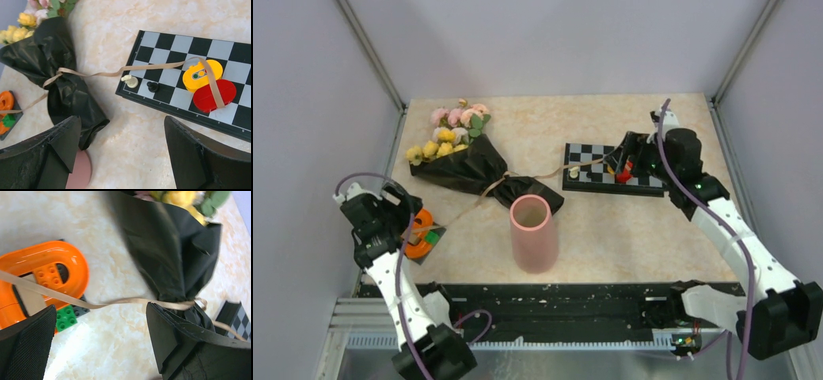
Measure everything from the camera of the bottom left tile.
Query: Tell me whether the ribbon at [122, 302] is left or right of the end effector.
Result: Right.
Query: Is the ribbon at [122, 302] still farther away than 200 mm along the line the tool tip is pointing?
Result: No.
